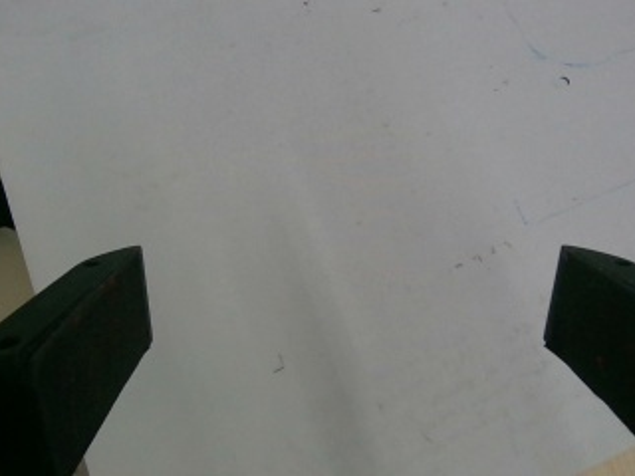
What's the distance from my viewpoint to pixel x=36, y=264?
(a) 13 cm
(b) 21 cm
Answer: b
What's the distance from my viewpoint to pixel x=471, y=258?
(a) 23 cm
(b) 11 cm
Answer: a
What's the distance from my viewpoint to pixel x=249, y=159?
(a) 109 cm
(b) 23 cm
(c) 50 cm
(d) 239 cm
Answer: b
What's the distance from my viewpoint to pixel x=239, y=145?
(a) 23 cm
(b) 38 cm
Answer: a
What's the distance from my viewpoint to pixel x=82, y=185?
(a) 22 cm
(b) 13 cm
Answer: a
What's the distance from my viewpoint to pixel x=487, y=268?
(a) 23 cm
(b) 12 cm
Answer: a
